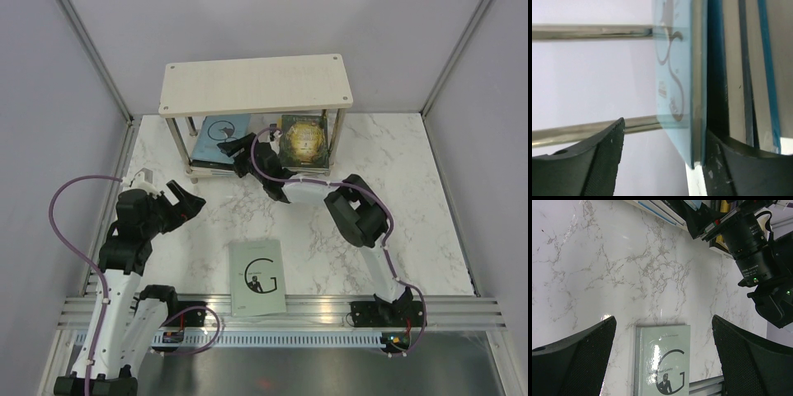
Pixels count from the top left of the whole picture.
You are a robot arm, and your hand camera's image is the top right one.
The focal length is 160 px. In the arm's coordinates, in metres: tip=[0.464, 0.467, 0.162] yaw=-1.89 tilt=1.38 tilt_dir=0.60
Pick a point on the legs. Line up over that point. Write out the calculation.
Legs: at (585, 31)
Where the gripper would land: (674, 119)
Gap right in the image: about -0.149 m
Gap up in the image: about 0.101 m
Image right, in the arm's axes = (cos(yaw), sin(yaw)) = (cos(-1.89), sin(-1.89)) = (-0.314, -0.949)
Image up, in the arm's axes = (-sin(yaw), cos(yaw)) = (0.949, -0.314)
Move = gap right * image right + gap up * image up = -0.149 * (-0.314, -0.949) + 0.101 * (0.949, -0.314) = (0.143, 0.110) m
New position = tip + move = (0.464, 0.467) + (0.143, 0.110) = (0.607, 0.577) m
Distance to move = sqrt(0.143^2 + 0.110^2) = 0.180 m
Lined up before the move (within 0.02 m)? 0.180 >= 0.02, so no
